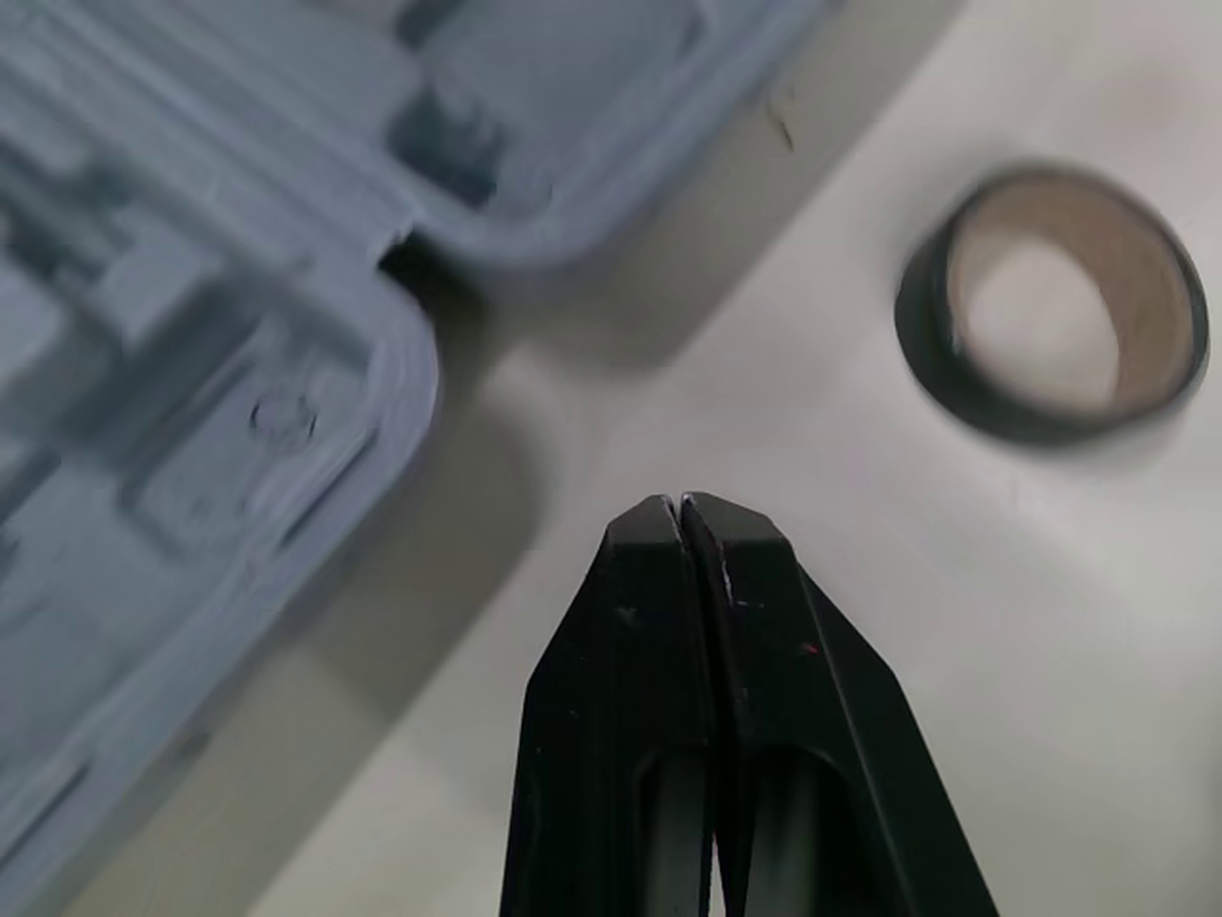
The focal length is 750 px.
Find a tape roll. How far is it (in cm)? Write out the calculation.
Location: (1054, 308)
Opposite edges: (952, 214), (1153, 416)
Apparent size = √((1153 − 952)² + (416 − 214)²) = 285 px
Real size ≈ 4.2 cm
Depth = focal length × real size / apparent size = 750 × 4.2 / 285 = 11.1 cm
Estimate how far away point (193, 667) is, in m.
0.086
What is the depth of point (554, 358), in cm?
10.5
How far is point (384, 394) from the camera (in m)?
0.095
